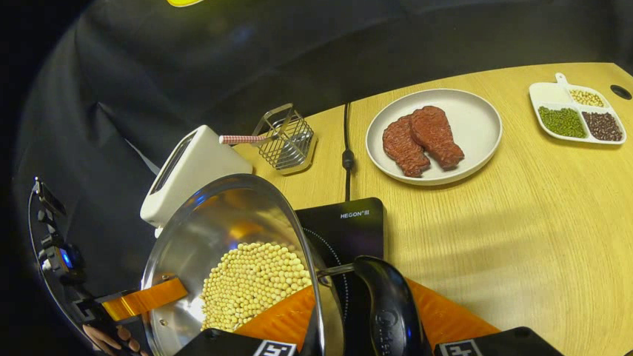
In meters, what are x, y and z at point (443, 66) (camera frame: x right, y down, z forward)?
(0.244, -0.262, 0.381)

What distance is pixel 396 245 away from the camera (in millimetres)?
251

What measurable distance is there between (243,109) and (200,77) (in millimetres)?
158

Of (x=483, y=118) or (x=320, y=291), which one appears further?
(x=483, y=118)

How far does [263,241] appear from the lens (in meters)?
0.222

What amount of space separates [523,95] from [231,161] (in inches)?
22.48

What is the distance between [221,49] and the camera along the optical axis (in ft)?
1.428

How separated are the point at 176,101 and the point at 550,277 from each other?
80.3 cm

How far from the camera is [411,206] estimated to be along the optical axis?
0.901 feet

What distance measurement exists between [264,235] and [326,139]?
281 mm

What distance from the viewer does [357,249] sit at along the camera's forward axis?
0.693 ft

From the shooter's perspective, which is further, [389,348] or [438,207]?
[438,207]

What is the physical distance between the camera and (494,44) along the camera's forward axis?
0.975 ft

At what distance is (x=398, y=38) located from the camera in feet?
1.183

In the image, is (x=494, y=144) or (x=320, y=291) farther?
(x=494, y=144)

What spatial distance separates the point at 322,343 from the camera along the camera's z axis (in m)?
0.074

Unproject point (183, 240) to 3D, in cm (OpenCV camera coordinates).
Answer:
(-15.9, 7.8, 23.8)
